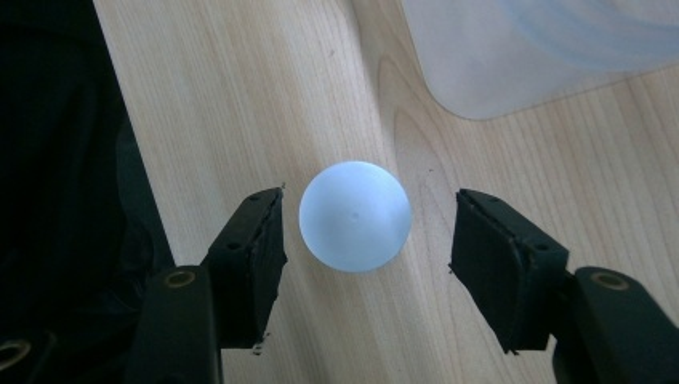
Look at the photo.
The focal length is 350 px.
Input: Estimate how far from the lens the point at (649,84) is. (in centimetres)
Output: 17.5cm
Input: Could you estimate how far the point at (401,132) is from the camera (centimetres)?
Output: 17.7cm
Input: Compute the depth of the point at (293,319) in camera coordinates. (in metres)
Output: 0.177m
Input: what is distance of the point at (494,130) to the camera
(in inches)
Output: 6.9in
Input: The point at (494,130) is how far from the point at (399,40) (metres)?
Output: 0.066m
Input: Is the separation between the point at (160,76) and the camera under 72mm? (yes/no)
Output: no
